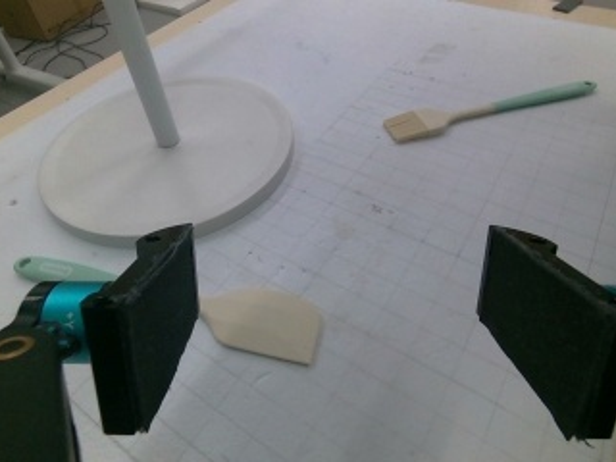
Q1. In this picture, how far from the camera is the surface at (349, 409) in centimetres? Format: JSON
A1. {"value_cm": 21.1}

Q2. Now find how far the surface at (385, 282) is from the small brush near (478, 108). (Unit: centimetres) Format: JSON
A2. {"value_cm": 20.0}

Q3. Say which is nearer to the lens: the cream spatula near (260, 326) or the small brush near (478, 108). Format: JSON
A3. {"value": "cream spatula"}

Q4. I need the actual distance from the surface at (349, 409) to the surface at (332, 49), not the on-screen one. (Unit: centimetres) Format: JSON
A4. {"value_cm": 38.2}

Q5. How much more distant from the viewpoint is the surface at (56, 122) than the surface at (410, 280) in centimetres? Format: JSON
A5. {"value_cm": 13.4}

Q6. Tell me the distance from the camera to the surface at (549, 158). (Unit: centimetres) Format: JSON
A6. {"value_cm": 32.7}

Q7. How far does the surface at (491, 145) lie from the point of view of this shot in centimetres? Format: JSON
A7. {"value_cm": 34.0}

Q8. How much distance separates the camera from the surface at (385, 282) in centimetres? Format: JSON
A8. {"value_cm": 25.9}

